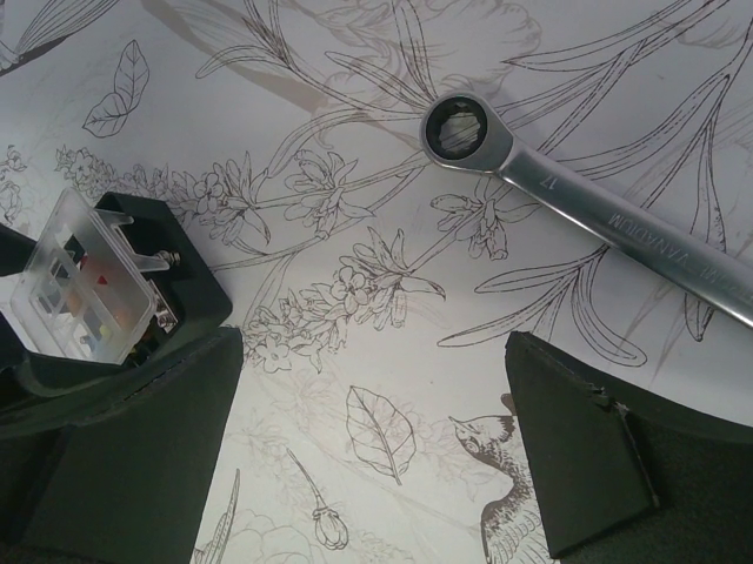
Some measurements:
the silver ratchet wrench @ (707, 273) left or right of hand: Right
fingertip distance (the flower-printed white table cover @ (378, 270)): 0.073 m
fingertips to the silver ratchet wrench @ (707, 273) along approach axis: 0.026 m
